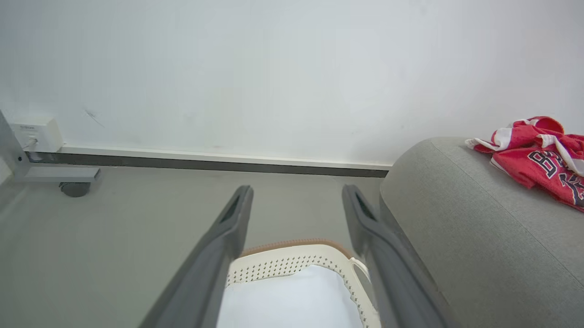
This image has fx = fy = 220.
**Question:** What's the depth to the point at (305, 221), in cm? Roughly is fine. Digits only.
**Answer:** 71

**Question:** What's the depth to the clothing at (538, 156), in cm? Roughly is fine. Digits only.
**Answer:** 41

**Question:** What's the depth to the point at (94, 301), in cm? Roughly is fine. Digits only.
**Answer:** 43

**Question:** What's the depth to the point at (530, 253), in cm? Roughly is fine. Digits only.
**Answer:** 36

**Question:** What's the depth to the point at (143, 219), in cm? Roughly is fine. Digits only.
**Answer:** 60

**Question:** What's the depth to the point at (100, 146), in cm? Roughly is fine. Digits only.
**Answer:** 67

**Question:** As seen in the photo, which lies farther from the camera: the point at (129, 247) or the point at (465, 60)?
**Answer:** point at (465, 60)

**Question:** Could you tell me how far apart the point at (129, 247) and the clothing at (538, 156) really are, in cm? Roughly is fine. Digits only.
**Answer:** 92

